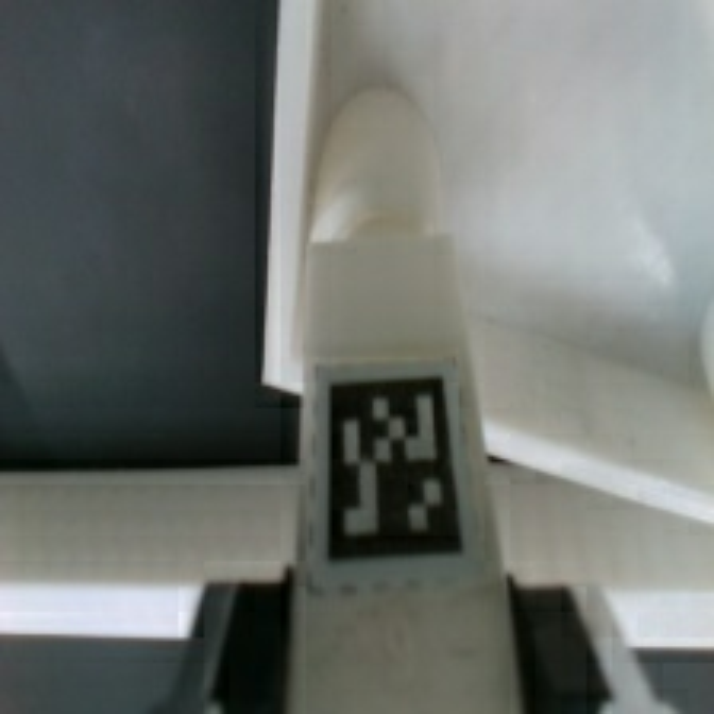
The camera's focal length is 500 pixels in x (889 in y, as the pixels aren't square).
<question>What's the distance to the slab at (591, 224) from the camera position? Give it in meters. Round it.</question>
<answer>About 0.14 m</answer>
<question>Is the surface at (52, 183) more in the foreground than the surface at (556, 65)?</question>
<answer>No</answer>
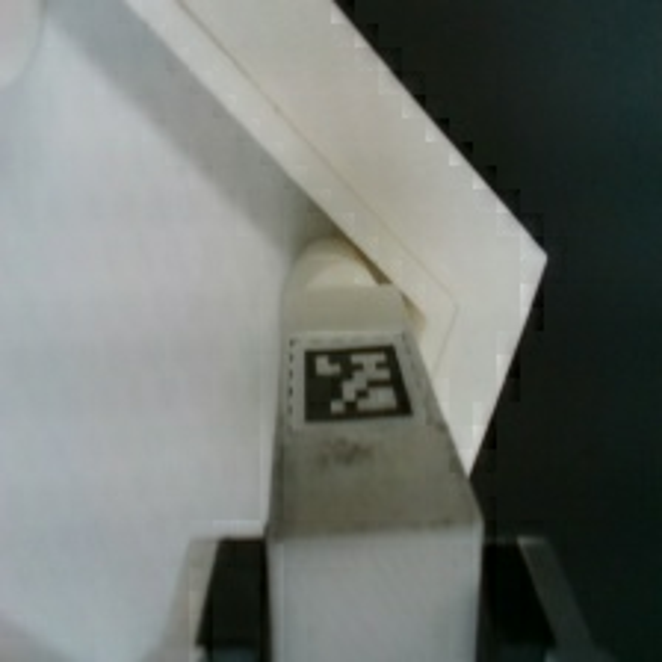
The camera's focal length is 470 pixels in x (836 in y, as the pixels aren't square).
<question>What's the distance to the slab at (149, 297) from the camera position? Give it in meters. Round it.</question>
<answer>About 0.15 m</answer>
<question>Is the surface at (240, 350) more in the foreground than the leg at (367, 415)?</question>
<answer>No</answer>
